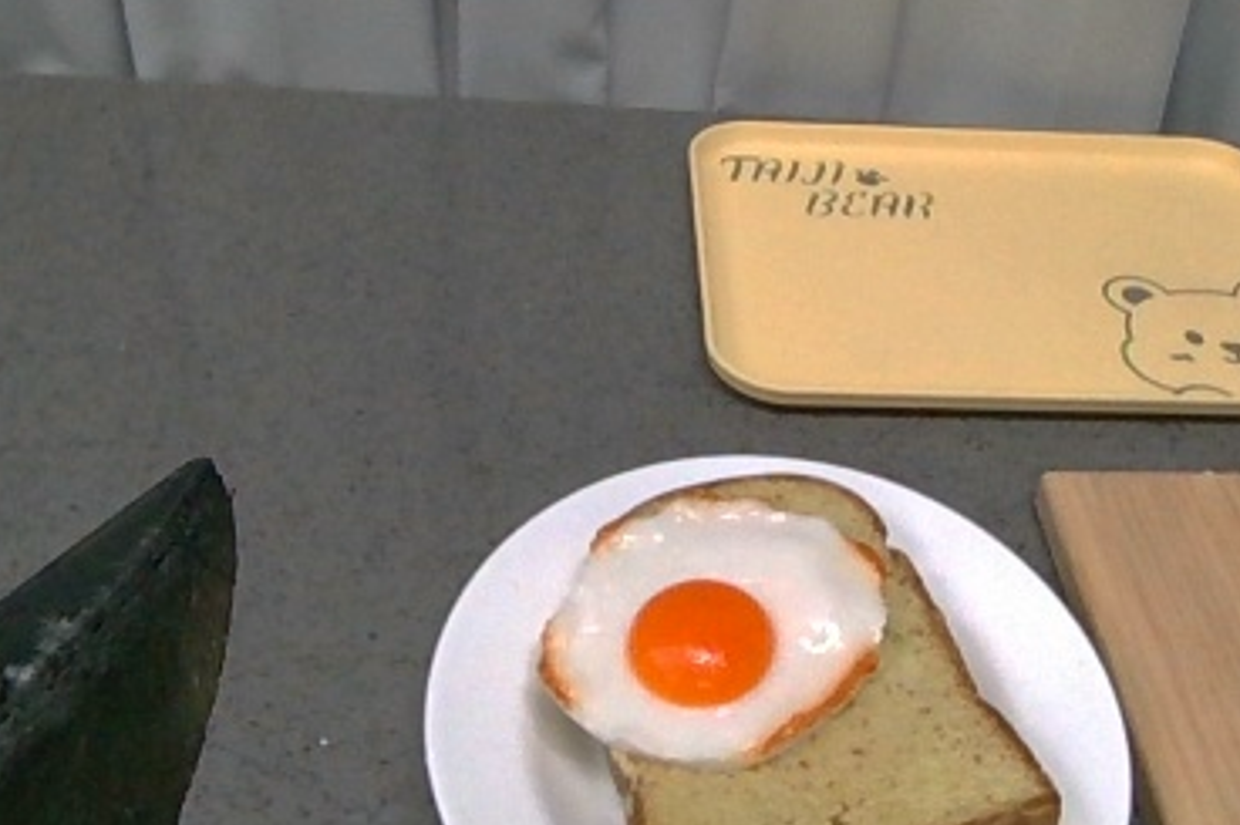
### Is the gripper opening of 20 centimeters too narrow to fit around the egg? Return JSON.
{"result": false}

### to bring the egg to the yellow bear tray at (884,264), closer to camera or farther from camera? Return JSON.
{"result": "farther"}

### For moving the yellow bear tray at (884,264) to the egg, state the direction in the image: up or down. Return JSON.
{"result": "down"}

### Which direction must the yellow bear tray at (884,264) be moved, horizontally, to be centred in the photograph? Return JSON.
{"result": "left"}

